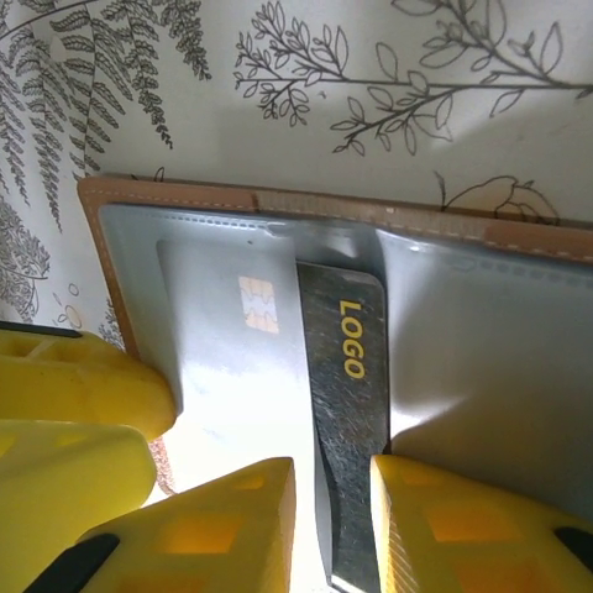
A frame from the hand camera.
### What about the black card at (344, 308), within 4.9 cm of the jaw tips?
Yes

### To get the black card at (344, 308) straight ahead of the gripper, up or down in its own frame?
Up

